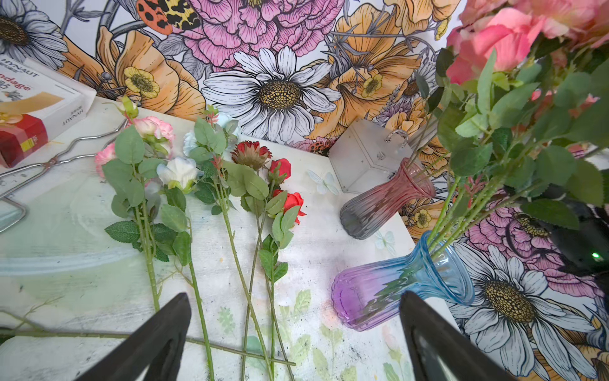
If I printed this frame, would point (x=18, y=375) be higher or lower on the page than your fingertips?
lower
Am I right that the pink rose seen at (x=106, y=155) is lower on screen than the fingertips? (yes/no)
no
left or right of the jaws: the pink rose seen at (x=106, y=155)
left
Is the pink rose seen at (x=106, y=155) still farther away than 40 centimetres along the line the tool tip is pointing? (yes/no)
no
